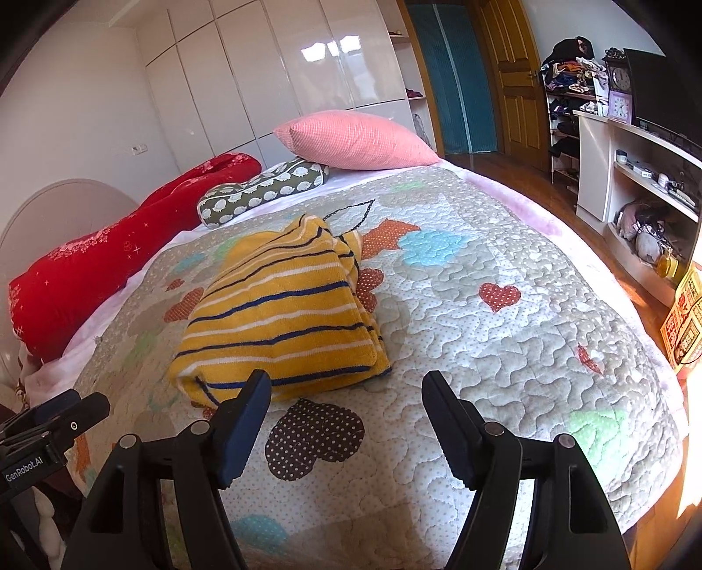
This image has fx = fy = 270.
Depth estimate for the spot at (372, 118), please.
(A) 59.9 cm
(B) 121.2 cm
(A) 59.9 cm
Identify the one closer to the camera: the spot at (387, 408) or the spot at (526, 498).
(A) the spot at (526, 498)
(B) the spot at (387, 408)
(A) the spot at (526, 498)
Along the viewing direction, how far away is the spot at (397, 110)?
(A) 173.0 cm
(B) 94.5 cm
(A) 173.0 cm
